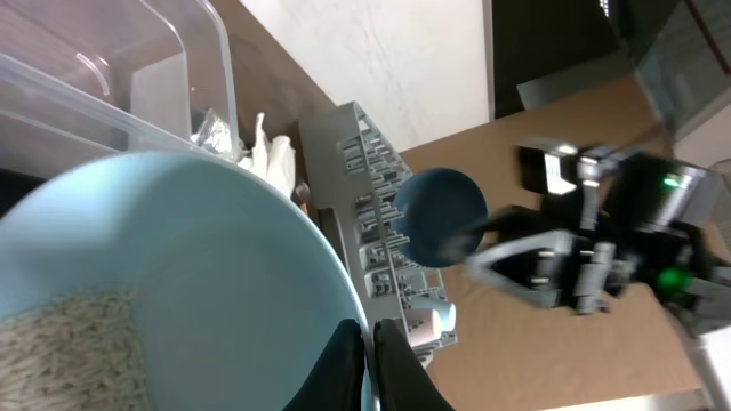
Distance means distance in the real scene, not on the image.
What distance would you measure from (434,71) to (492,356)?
776 mm

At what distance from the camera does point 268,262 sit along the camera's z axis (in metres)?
0.122

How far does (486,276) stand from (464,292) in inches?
34.00

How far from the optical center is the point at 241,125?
0.457m

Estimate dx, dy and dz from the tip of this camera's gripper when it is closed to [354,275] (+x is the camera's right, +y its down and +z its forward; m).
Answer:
(-0.019, 0.068, 0.450)

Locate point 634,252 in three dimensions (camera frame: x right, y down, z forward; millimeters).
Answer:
(236, 42, 326)

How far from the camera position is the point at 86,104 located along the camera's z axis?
0.154 meters

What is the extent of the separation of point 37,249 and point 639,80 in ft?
4.345

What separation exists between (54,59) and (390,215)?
0.559 meters

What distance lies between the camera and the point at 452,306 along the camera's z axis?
2.671 feet

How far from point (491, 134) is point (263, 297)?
3.720 ft

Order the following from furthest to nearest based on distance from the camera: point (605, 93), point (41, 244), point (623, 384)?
point (605, 93) > point (623, 384) > point (41, 244)

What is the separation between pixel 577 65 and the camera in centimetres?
104.3

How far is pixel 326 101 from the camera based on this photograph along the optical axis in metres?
0.813

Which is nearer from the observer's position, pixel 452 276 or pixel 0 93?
pixel 0 93

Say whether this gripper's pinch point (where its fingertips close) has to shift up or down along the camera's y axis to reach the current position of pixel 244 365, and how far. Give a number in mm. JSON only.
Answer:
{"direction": "down", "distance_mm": 21}

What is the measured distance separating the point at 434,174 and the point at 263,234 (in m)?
0.667

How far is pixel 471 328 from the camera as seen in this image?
106.2 centimetres

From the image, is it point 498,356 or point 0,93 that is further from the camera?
point 498,356

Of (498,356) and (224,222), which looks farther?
(498,356)

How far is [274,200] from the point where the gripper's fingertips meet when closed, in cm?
4.5

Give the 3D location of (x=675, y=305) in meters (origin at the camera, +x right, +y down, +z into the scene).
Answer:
(0.268, 0.087, 0.320)

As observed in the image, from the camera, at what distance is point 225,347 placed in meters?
0.128

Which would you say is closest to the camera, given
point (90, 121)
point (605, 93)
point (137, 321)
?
point (137, 321)

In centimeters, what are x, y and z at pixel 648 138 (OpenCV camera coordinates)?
(76.8, -18.5, 100.8)

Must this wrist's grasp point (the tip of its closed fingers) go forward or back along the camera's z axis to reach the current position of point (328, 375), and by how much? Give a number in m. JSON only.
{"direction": "back", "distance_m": 0.031}

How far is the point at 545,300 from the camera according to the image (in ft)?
0.921
